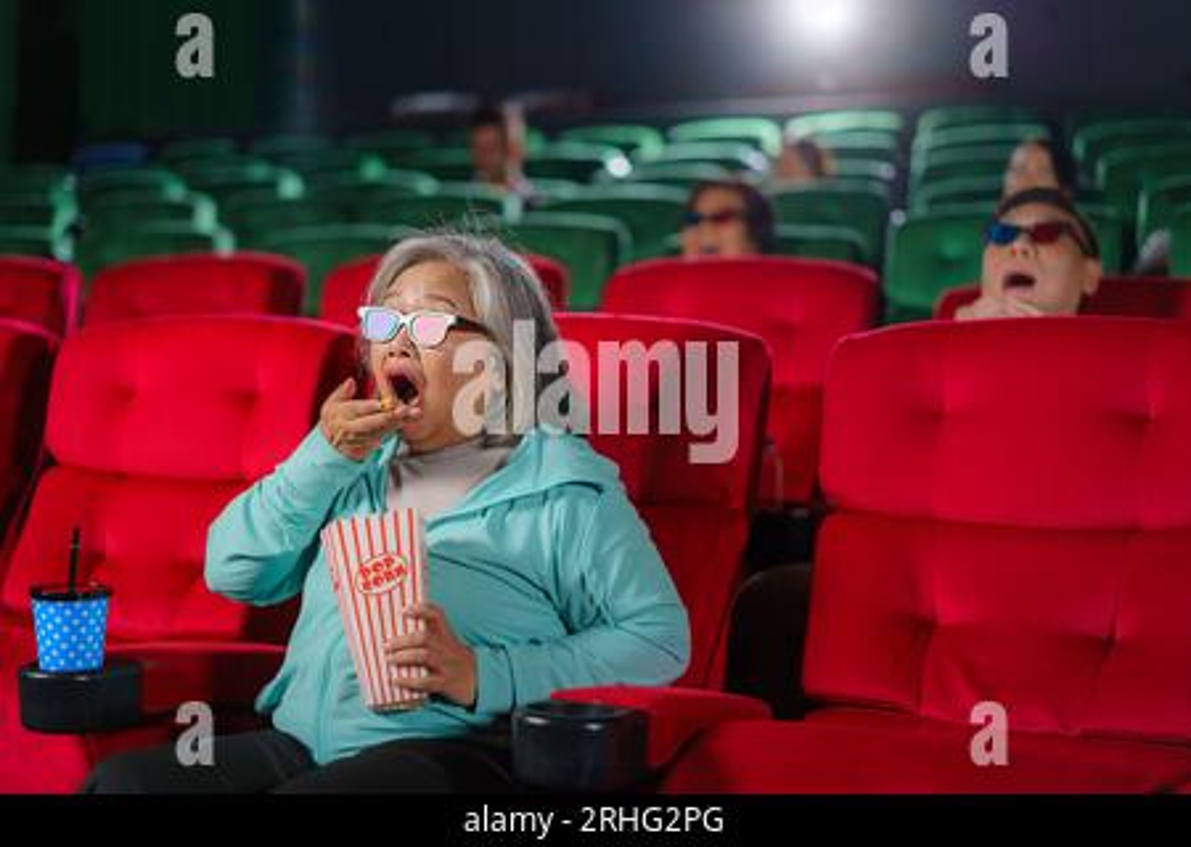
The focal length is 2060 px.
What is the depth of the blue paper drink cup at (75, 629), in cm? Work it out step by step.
Endpoints: (67, 588), (67, 674)
Real size ≈ 8.0 cm
Size in pixels = 674 − 588 = 86 px
Depth = focal length × real size ÷ size in pixels = 2060 × 8.0 ÷ 86 = 191.6 cm
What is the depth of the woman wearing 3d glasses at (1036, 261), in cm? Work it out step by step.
Endpoints: (1065, 193), (955, 319)
Real size ≈ 24.4 cm
Size in pixels = √((1065 − 955)² + (319 − 193)²) = 167 px
Depth = focal length × real size ÷ size in pixels = 2060 × 24.4 ÷ 167 = 301.0 cm
